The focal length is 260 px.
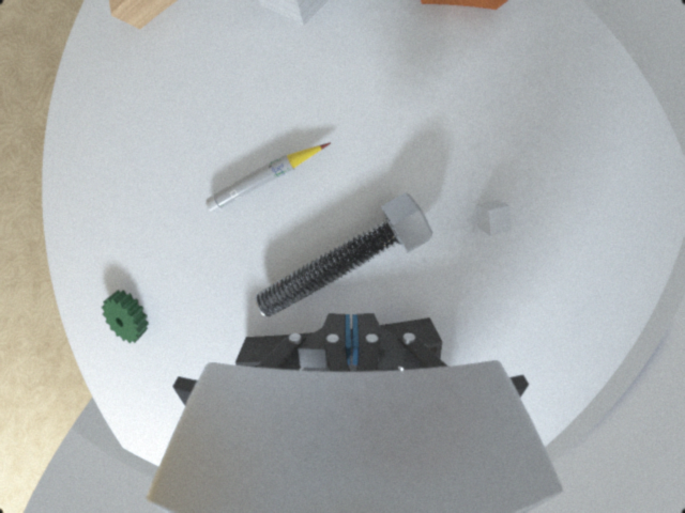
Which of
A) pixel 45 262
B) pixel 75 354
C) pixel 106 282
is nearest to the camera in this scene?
pixel 106 282

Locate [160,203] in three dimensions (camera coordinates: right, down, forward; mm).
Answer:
(-140, -41, 166)

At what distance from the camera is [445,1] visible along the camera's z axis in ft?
0.36

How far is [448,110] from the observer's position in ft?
0.49

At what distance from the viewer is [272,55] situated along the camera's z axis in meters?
0.13

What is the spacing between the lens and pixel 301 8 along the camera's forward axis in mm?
103

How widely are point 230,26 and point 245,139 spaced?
0.09 meters

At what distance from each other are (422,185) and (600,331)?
0.36 meters

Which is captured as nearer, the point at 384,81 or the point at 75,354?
the point at 384,81

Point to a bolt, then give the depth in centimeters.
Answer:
(349,255), 15.9 centimeters

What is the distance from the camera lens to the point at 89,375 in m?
0.25

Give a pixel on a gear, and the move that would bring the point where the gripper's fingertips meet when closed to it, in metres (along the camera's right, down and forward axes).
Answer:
(127,313), offset (-0.200, 0.021, 0.059)

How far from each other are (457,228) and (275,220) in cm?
12.9

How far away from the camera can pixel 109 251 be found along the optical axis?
0.18m

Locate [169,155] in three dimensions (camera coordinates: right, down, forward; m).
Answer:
(-0.125, -0.073, 0.153)

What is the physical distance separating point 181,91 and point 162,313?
190mm

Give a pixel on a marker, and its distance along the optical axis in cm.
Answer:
(260, 177), 15.3 cm

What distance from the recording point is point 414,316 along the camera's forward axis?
0.21m

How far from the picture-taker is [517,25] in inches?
4.58
